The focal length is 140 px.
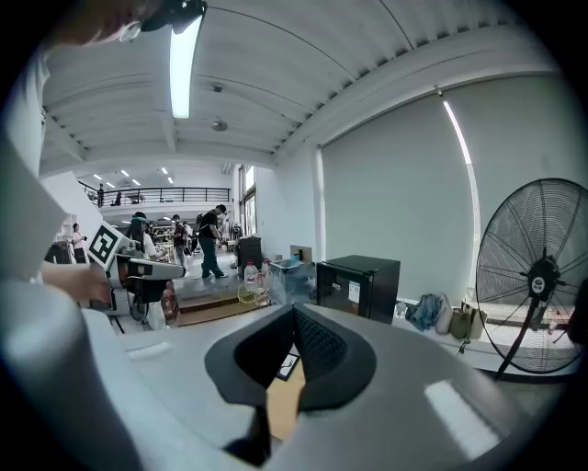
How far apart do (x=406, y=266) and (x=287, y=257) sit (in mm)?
1952

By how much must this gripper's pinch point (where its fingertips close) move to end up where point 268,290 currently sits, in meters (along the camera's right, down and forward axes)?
(-0.389, 0.783, 1.968)

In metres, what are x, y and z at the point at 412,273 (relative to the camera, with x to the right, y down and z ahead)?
(1.183, 0.369, 1.118)

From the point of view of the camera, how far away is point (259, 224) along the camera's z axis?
3.738 metres

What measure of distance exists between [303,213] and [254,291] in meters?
1.494

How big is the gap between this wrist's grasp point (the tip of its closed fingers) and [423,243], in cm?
152.7

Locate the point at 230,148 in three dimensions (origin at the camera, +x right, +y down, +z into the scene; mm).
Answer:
(-1183, -1637, 2183)

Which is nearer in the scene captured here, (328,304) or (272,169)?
(328,304)

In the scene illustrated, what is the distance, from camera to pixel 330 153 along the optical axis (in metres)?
1.842

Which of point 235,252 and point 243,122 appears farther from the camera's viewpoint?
point 235,252

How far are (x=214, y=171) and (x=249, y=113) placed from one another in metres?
4.918

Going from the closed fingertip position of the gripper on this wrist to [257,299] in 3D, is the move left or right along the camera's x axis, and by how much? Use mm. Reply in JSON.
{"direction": "left", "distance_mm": 575}

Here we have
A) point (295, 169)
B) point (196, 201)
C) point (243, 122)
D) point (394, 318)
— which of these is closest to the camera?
point (394, 318)

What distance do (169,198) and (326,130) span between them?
6297 millimetres

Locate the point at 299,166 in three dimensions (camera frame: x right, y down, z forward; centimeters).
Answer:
(9.8, -115.6, 214.6)

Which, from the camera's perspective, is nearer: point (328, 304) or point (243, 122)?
point (328, 304)

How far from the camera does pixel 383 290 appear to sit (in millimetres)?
641

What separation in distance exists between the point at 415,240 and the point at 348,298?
3.322ft

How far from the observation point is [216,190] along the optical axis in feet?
17.630

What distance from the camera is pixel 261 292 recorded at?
6.853ft

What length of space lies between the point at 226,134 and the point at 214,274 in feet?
9.329

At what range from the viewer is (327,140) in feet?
5.879

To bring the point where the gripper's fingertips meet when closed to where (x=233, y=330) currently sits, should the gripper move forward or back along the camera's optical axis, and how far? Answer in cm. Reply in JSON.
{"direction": "back", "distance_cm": 4.3}

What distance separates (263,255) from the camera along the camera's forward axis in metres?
3.476

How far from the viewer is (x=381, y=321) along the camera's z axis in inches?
26.69

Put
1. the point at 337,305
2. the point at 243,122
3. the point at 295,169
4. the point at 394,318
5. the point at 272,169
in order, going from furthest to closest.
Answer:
the point at 272,169, the point at 295,169, the point at 243,122, the point at 394,318, the point at 337,305

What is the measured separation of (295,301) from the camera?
177.3cm
